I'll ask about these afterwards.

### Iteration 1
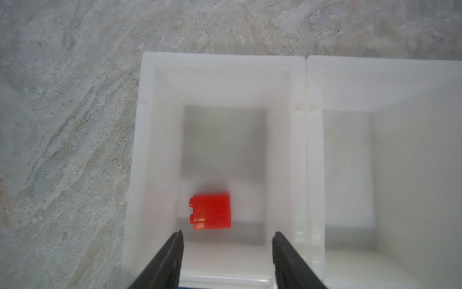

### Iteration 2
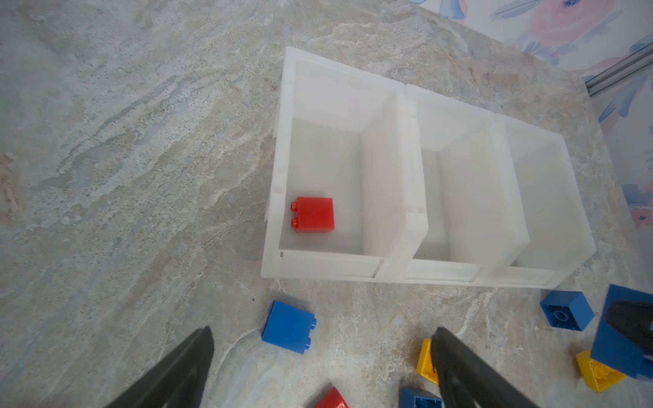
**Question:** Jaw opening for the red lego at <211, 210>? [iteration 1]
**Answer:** The red lego at <211, 210>: about 3.9 cm.


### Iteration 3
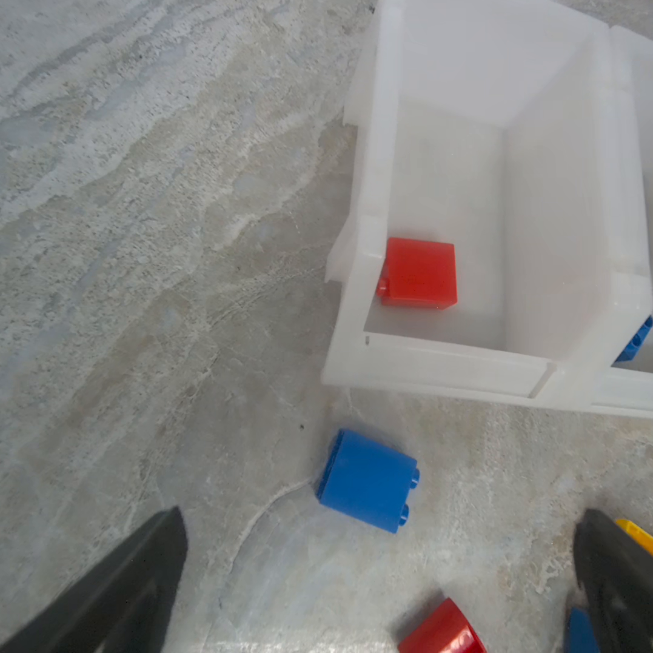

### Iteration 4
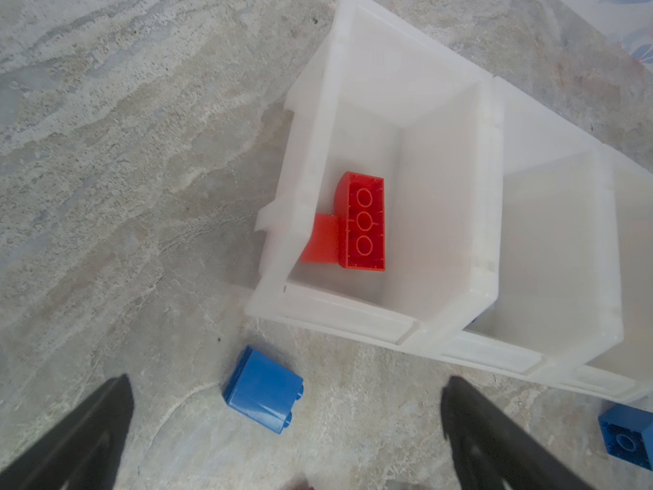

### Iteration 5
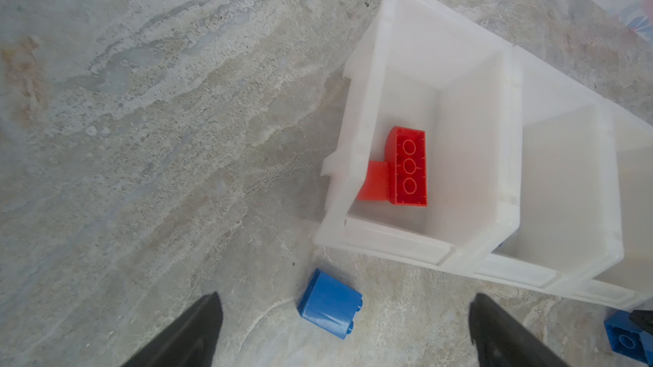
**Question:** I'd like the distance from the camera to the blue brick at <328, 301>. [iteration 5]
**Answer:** Depth: 18.8 cm.

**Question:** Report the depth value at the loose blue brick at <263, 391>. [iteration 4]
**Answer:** Depth: 19.0 cm.

